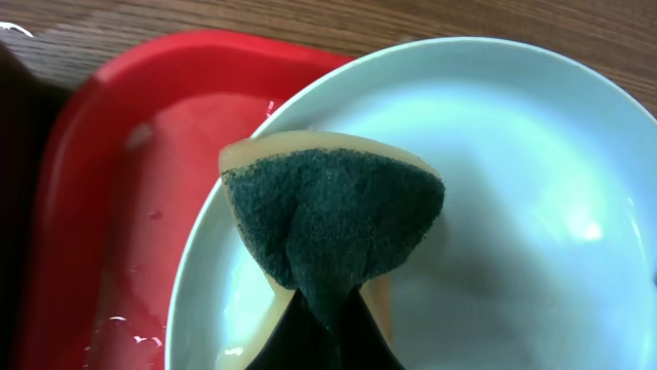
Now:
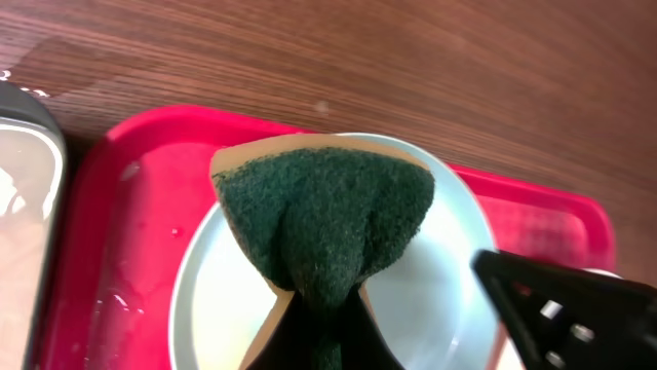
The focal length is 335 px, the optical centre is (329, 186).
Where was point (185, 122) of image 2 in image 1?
[212, 59]
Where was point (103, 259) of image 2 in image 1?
[103, 265]
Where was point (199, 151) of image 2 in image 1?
[235, 107]
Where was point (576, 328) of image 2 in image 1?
out of view
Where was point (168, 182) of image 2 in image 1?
[193, 152]
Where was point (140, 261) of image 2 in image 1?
[155, 268]
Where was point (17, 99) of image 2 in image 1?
out of view
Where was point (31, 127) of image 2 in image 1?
out of view
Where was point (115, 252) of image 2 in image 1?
[120, 255]
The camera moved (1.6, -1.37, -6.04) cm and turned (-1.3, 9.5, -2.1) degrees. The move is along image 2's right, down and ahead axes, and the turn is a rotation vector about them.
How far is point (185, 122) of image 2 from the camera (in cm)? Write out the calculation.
Same point in image 1: (212, 59)
Lens distortion: small
Corrected for the turn = (212, 59) rotated by (1.3, -9.5, 2.1) degrees = (149, 34)
Parallax in y = 34 − 122 = -88 px
Pixels from centre = 34 − 186 = -152 px
Depth = (focal length × move down − pixels from centre × move ahead) / parallax = (335 × (-1.37) − (-152) × (-6.04)) / (-88) = (-458.95 − 918.08) / (-88) = -1377.03 / (-88) = 15.6 cm
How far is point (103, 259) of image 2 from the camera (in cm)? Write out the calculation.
Same point in image 1: (103, 265)
Lens distortion: small
Corrected for the turn = (103, 265) rotated by (1.3, -9.5, 2.1) degrees = (9, 257)
Parallax in x = 9 − 103 = -94 px
Pixels from centre = 9 − 329 = -320 px
Depth = (focal length × move right − pixels from centre × move ahead) / parallax = (335 × 1.6 − (-320) × (-6.04)) / (-94) = (536 − 1932.8) / (-94) = -1396.8 / (-94) = 14.9 cm
